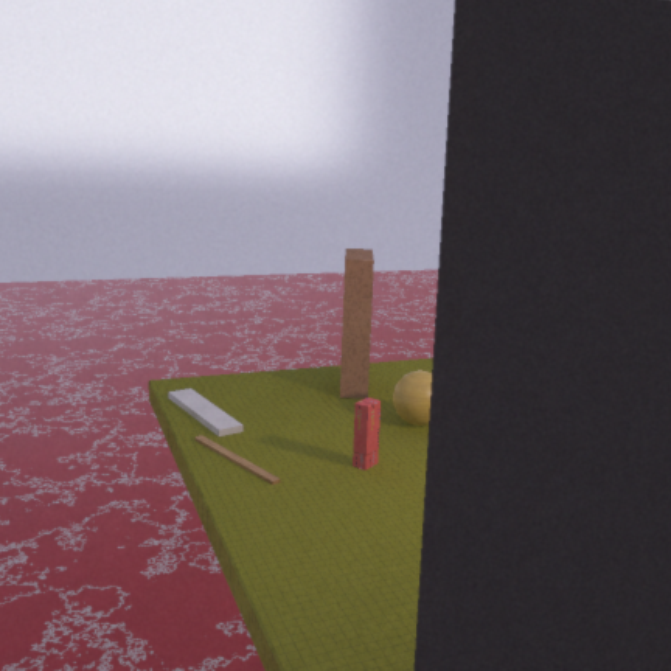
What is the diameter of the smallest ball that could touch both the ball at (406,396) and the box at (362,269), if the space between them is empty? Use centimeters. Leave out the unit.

7.1

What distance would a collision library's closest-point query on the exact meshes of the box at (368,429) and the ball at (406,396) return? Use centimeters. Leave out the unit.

9.8

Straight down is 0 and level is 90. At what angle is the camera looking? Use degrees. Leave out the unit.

75

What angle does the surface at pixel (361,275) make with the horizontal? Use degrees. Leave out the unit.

90

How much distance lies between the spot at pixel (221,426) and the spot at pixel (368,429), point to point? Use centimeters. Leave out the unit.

19.1

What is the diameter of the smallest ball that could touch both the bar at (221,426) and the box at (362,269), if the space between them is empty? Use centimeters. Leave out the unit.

15.8

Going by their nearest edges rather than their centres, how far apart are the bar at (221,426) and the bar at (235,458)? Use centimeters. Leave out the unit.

1.8

